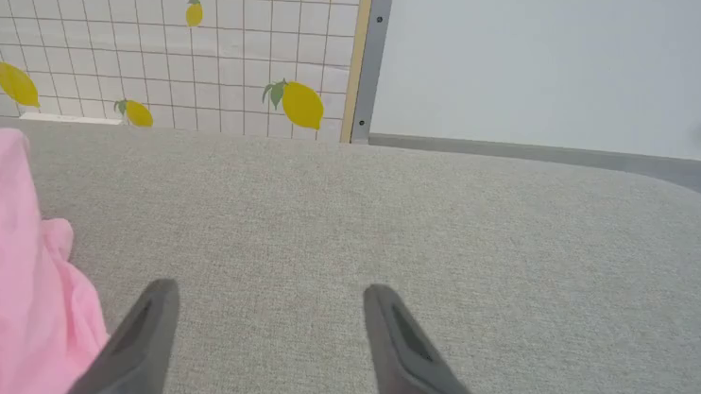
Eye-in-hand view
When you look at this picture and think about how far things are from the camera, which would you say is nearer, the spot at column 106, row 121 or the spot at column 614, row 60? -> the spot at column 106, row 121
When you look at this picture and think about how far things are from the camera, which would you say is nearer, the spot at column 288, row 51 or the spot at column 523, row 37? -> the spot at column 288, row 51
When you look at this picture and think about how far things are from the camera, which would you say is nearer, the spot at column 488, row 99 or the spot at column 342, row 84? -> the spot at column 342, row 84
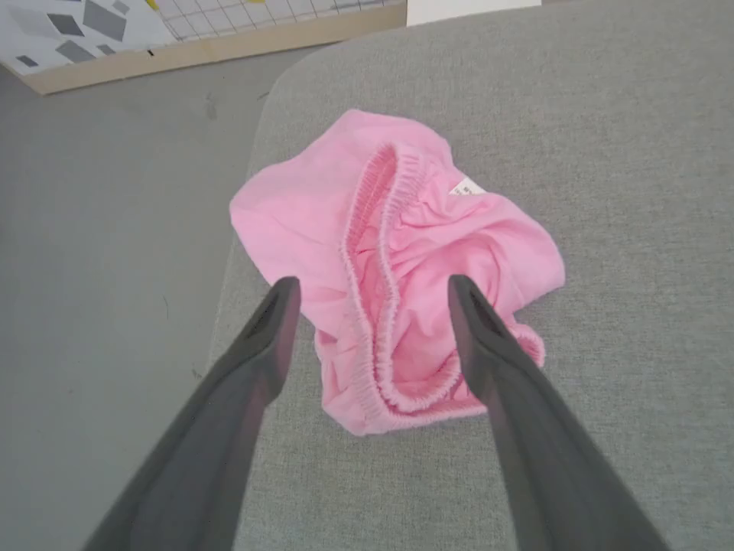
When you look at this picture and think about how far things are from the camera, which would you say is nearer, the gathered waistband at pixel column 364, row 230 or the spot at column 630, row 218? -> the gathered waistband at pixel column 364, row 230
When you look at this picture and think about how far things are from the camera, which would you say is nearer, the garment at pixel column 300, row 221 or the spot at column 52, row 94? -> the garment at pixel column 300, row 221
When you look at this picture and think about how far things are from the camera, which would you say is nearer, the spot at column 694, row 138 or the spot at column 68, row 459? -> the spot at column 694, row 138
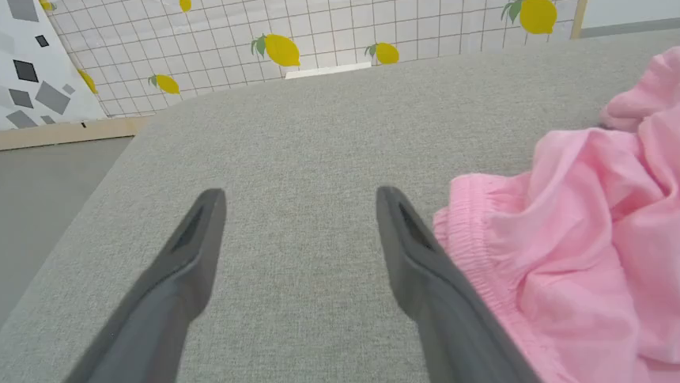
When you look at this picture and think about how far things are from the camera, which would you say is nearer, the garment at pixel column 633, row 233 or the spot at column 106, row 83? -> the garment at pixel column 633, row 233
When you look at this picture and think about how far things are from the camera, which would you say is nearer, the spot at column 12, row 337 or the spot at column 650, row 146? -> the spot at column 650, row 146
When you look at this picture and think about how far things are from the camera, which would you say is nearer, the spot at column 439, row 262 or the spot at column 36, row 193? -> the spot at column 439, row 262
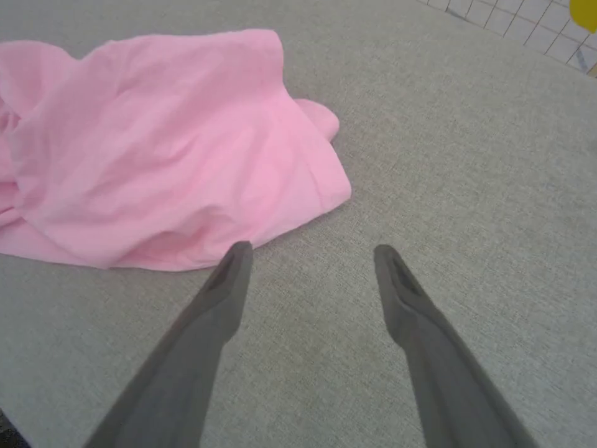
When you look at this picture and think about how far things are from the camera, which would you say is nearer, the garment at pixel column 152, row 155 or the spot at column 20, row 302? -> the garment at pixel column 152, row 155
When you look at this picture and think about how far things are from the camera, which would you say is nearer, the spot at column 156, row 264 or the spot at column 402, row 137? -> the spot at column 156, row 264
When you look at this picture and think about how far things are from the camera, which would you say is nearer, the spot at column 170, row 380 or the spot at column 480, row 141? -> the spot at column 170, row 380
